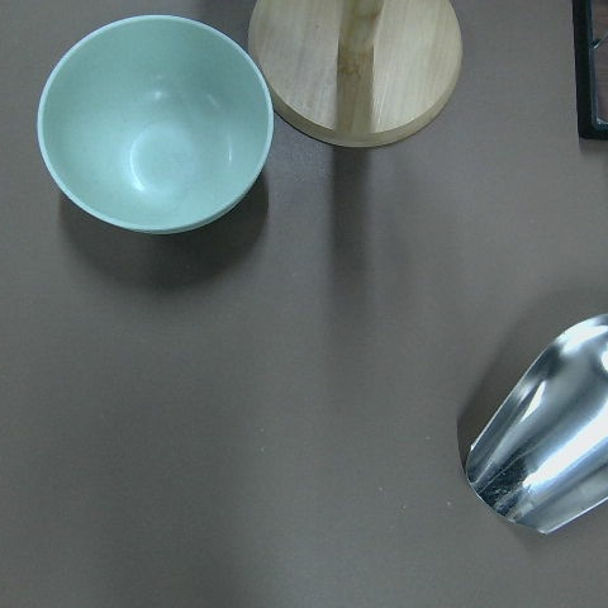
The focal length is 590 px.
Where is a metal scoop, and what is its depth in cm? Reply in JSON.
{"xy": [606, 408], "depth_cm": 36.3}
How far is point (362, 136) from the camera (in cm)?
39.7
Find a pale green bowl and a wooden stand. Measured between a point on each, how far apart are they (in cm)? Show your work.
Pale green bowl: at (155, 108), depth ≈ 38.4 cm
Wooden stand: at (360, 72), depth ≈ 40.2 cm
Gap across the image ≈ 13.9 cm
Depth gap = 40.2 - 38.4 = 1.8 cm
Straight-line distance = √(gap across the image² + depth gap²) = √(13.9² + 1.8²) = 14.0 cm
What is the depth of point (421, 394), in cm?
37.9
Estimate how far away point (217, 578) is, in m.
0.352
